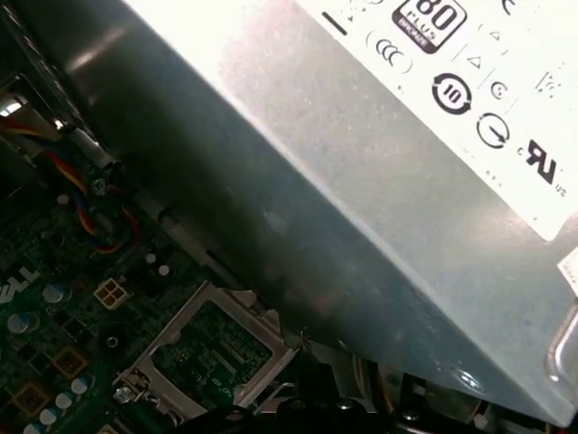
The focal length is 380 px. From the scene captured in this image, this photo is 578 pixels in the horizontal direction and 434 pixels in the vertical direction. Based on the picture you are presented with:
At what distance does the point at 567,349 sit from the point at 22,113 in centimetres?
18.6

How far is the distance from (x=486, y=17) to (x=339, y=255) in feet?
0.148

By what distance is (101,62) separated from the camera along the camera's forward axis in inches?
3.08

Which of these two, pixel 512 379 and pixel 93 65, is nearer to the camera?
pixel 512 379

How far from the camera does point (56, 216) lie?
0.172m

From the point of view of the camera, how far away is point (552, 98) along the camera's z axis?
60mm

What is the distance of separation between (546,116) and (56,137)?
16.7 cm

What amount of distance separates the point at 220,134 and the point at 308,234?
0.022m

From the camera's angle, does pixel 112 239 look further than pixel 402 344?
Yes

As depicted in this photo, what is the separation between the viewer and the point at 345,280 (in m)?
0.069

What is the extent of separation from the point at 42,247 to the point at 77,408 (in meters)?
0.070

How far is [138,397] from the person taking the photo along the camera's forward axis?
161 mm

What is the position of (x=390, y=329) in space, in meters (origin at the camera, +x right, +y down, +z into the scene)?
(0.019, 0.021, 0.071)

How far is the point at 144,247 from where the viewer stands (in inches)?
6.97

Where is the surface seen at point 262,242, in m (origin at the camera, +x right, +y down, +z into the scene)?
(-0.007, 0.006, 0.096)

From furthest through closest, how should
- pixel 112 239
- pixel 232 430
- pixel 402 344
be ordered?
pixel 112 239 → pixel 232 430 → pixel 402 344

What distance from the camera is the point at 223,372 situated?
0.566 ft

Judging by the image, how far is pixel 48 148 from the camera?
106 millimetres

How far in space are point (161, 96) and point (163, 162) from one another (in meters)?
0.045

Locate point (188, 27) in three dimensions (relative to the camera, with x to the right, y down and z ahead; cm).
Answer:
(-1.3, -2.5, 5.0)

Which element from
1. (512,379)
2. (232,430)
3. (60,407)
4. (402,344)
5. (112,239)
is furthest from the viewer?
(112,239)

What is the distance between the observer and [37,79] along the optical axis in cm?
14.7

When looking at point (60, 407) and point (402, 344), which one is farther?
point (60, 407)
